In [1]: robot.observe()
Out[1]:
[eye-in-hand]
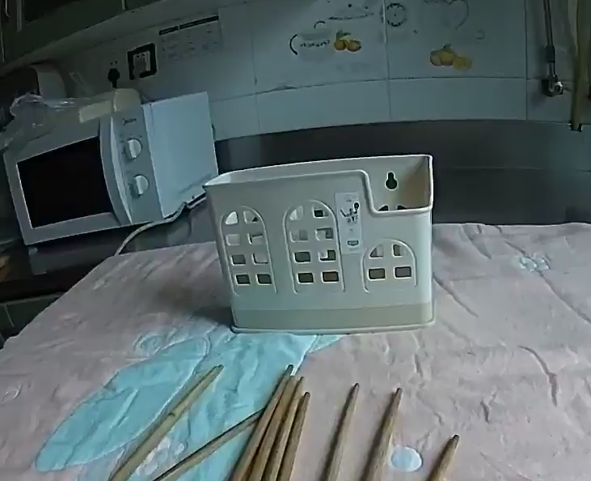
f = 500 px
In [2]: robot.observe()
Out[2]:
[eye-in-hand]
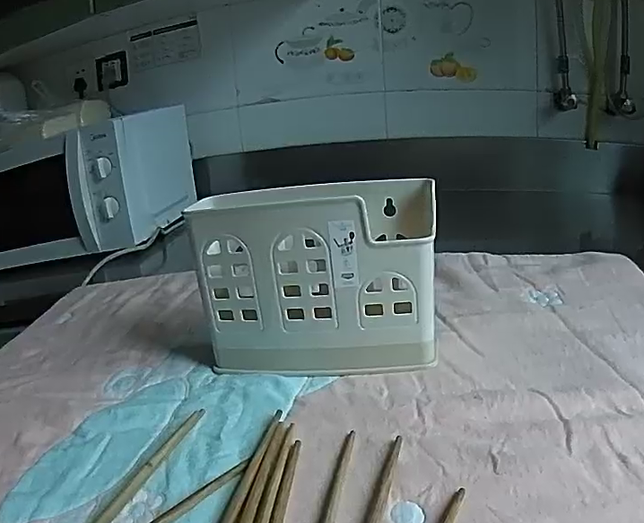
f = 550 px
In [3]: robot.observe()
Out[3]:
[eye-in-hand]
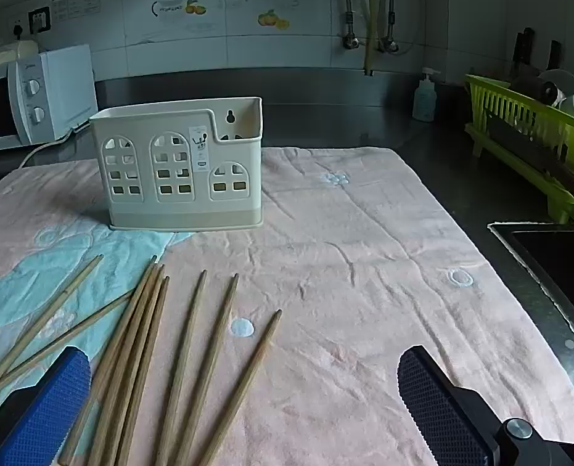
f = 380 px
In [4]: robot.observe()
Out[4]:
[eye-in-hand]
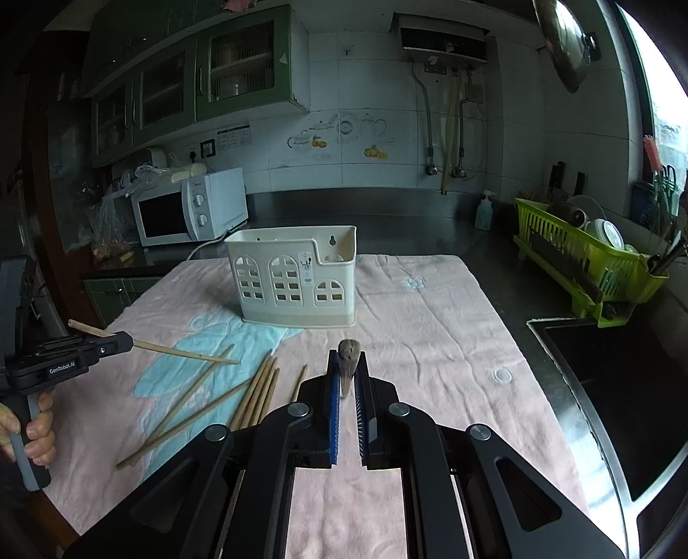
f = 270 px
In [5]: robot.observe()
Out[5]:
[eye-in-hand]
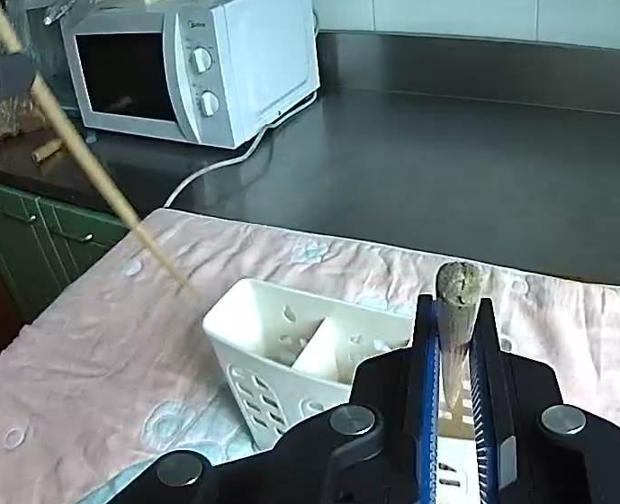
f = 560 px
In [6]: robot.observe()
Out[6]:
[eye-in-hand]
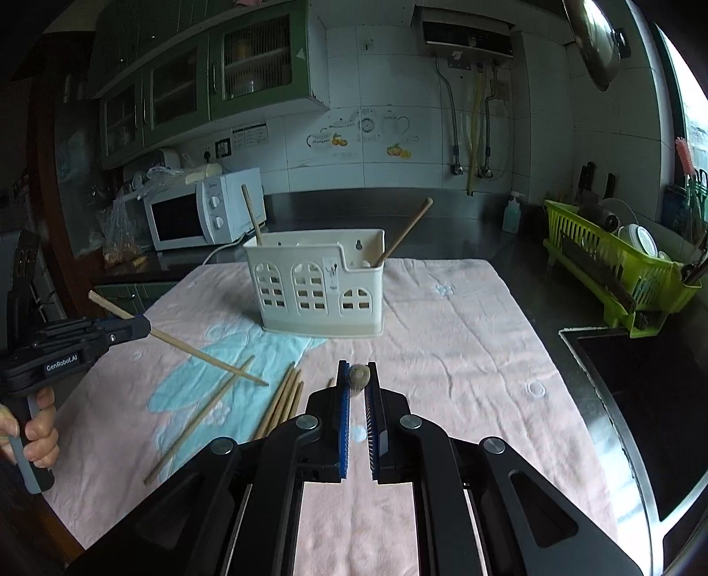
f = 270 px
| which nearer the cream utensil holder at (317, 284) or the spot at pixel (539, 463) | The spot at pixel (539, 463). |
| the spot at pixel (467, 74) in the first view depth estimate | 111.9 cm. |
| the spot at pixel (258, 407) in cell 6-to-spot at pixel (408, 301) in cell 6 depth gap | 18.1 cm. |
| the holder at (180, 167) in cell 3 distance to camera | 40.2 cm. |
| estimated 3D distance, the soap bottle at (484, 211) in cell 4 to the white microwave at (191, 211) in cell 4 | 111.9 cm. |
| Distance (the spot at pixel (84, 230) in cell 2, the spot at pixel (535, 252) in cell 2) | 78.4 cm. |
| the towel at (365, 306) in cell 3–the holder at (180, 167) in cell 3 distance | 24.3 cm. |
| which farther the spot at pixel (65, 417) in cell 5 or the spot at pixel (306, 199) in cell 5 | The spot at pixel (306, 199) in cell 5. |
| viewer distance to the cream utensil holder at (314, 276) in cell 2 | 42.2 cm. |
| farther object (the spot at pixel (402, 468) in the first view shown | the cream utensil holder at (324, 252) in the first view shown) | The cream utensil holder at (324, 252) in the first view shown. |
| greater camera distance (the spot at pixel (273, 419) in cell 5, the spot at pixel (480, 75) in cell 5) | The spot at pixel (480, 75) in cell 5. |
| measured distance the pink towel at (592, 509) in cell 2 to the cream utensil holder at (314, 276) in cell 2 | 25.8 cm. |
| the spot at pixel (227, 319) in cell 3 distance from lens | 31.5 cm. |
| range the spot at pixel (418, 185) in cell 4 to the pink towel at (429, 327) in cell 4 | 87.7 cm. |
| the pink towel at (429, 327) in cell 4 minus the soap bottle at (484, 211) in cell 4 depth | -51.7 cm. |
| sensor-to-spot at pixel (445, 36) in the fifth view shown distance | 98.2 cm. |
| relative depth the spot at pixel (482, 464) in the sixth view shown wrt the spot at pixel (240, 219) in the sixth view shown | -85.6 cm. |
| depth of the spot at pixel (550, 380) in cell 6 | 28.7 cm. |
